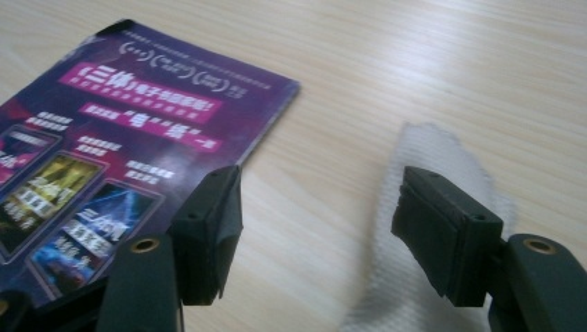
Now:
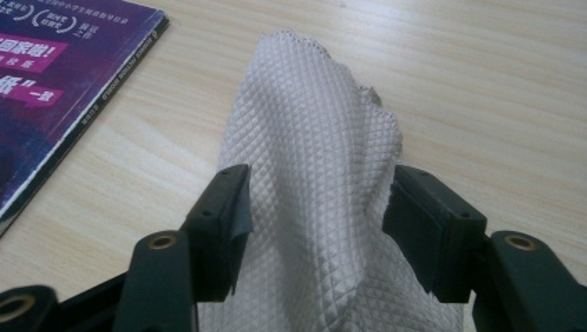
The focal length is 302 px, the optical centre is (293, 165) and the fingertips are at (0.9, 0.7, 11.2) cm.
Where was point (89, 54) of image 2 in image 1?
[240, 112]
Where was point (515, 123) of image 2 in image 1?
out of view
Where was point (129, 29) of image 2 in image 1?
[271, 94]
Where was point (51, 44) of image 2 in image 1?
[210, 101]
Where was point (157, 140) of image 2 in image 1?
[298, 192]
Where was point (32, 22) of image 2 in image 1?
[193, 81]
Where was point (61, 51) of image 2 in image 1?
[218, 107]
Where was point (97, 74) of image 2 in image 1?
[248, 129]
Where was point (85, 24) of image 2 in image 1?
[235, 86]
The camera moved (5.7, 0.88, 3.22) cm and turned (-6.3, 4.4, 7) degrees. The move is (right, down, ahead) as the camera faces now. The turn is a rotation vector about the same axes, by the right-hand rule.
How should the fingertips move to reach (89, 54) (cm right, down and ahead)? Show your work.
Match in image 1: (240, 112)
Lens distortion: small
Without the rotation = (240, 112) rotated by (6.3, -4.4, -7) degrees = (206, 84)
Disparity in x = 206 - 89 = 117 px
Pixels from centre = 206 - 293 = -87 px
Depth = (focal length × move right - pixels from centre × move ahead) / disparity = (302 × 5.7 - (-87) × 3.22) / 117 = (1721.4 - (-280.14)) / 117 = 2001.54 / 117 = 17.1 cm
Right of the camera ≈ -11.7 cm
Down from the camera ≈ -6.4 cm
Offset = (right, down, depth) - fingertips = (-11.7, -6.4, 17.1) - (0.9, 0.7, 11.2) = (-12.6, -7.1, 5.9) cm
If I closed now, would that point be between the fingertips? no
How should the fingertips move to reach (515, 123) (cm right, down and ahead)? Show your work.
Match in image 1: out of view, so can't triangulate
Estimated depth ≈ 14.9 cm
Right of the camera = (x - centre x) × depth / focal length = (515 - 293) × 14.9 / 302 = 11.0 cm
Down from the camera = (y - centre y) × depth / focal length = (123 - 165) × 14.9 / 302 = -2.1 cm
Offset = (right, down, depth) - fingertips = (11.0, -2.1, 14.9) - (0.9, 0.7, 11.2) = (10.1, -2.8, 3.7) cm
If I closed now, would that point be between the fingertips? no
